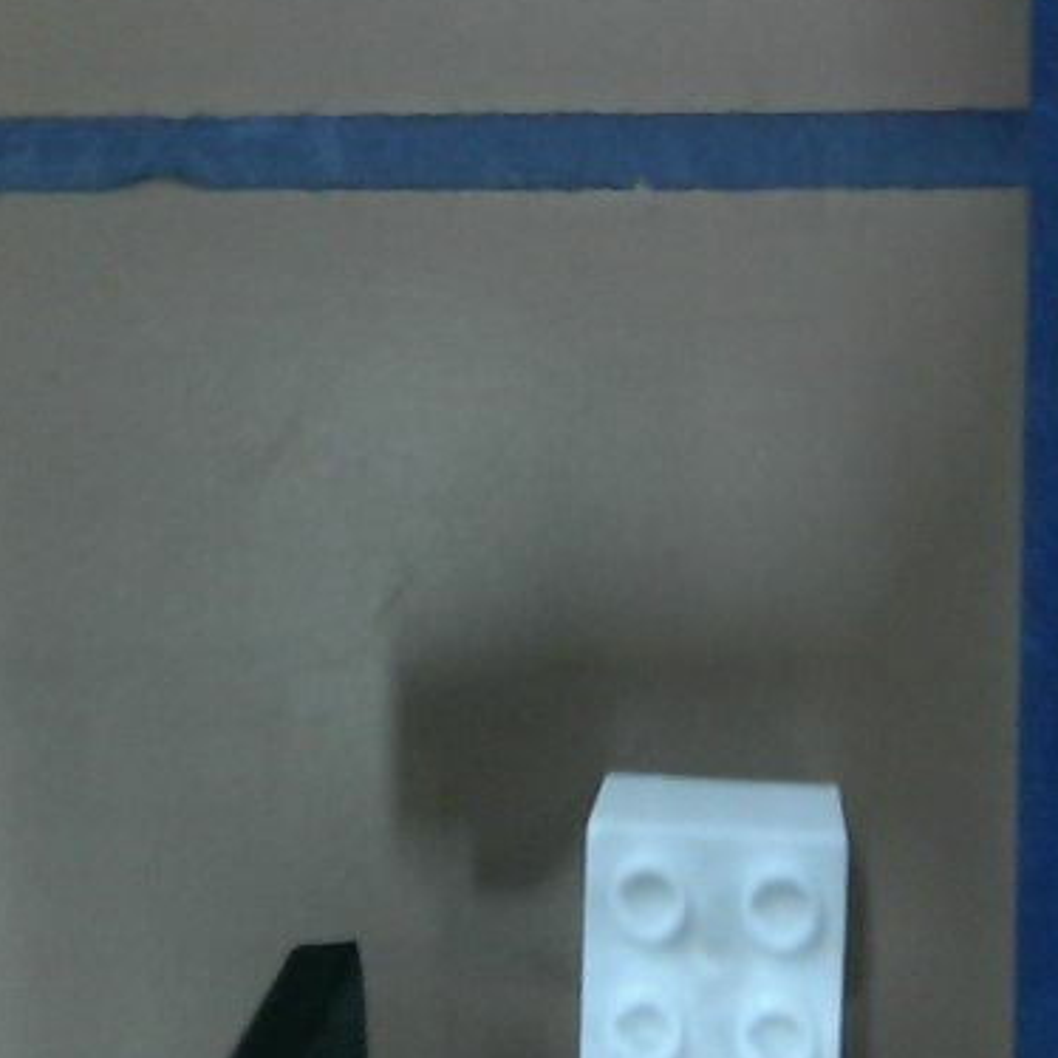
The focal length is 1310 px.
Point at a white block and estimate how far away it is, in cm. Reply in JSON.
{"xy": [714, 875], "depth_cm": 15.0}
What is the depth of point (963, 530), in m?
0.154
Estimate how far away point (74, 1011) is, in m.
0.168
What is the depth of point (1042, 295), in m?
0.154
